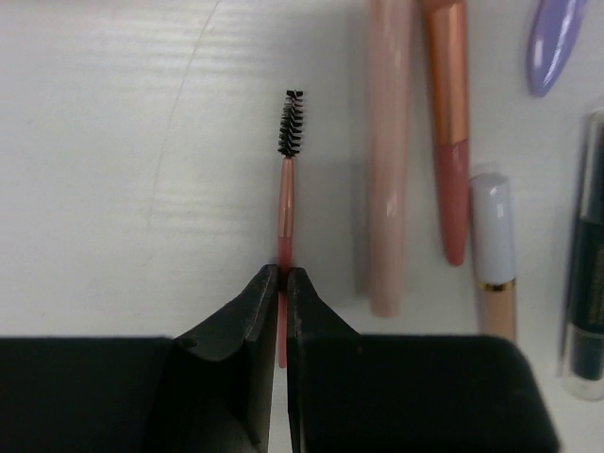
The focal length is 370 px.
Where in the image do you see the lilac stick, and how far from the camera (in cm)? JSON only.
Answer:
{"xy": [554, 38], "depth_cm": 11.3}

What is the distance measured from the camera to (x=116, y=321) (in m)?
0.16

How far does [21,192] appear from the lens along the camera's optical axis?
0.443 feet

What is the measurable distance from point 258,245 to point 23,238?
92mm

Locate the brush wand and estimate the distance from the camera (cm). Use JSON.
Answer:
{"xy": [286, 198], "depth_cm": 13.4}

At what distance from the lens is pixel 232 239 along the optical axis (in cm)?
14.3

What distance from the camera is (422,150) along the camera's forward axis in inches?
5.06

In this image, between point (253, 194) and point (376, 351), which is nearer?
point (376, 351)

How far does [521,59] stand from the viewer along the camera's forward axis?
0.12 meters

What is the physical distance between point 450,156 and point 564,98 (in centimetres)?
4.2

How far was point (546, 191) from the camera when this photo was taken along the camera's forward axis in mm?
134

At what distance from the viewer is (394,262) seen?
141 millimetres

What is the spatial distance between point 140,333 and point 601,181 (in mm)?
188

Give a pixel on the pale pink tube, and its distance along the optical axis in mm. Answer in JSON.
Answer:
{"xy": [389, 142], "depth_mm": 124}

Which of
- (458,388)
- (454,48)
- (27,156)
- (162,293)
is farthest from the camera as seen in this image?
(162,293)

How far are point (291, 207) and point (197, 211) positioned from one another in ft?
0.12

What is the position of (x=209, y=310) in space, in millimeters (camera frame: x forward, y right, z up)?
(156, -38, -33)

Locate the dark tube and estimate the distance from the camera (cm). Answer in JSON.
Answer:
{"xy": [587, 283], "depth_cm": 13.9}

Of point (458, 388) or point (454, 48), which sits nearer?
point (458, 388)

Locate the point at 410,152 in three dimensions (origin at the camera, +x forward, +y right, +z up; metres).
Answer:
(0.129, 0.039, 0.028)

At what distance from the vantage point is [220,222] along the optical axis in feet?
0.46
